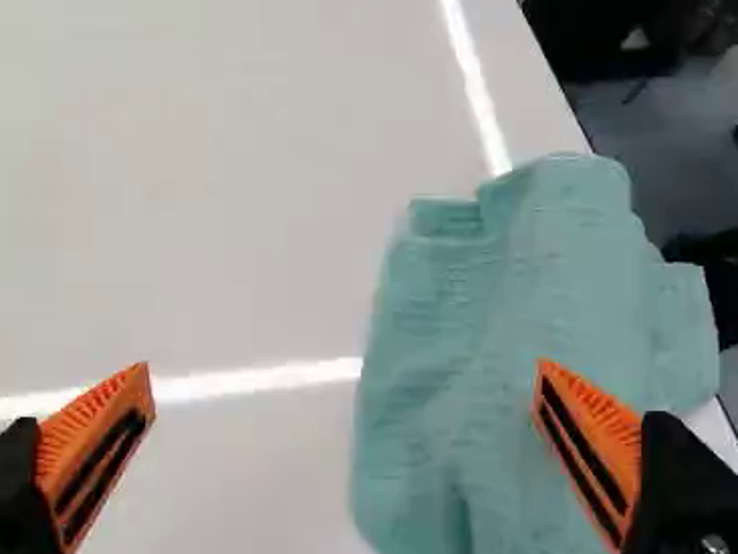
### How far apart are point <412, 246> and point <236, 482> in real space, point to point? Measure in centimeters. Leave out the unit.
15.9

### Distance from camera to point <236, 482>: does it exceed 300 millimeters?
No.

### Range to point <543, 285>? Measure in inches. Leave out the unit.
9.0

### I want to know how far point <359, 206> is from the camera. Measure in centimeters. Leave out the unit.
30.4

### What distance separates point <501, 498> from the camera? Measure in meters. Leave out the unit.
0.190

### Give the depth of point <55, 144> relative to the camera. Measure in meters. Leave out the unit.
0.312

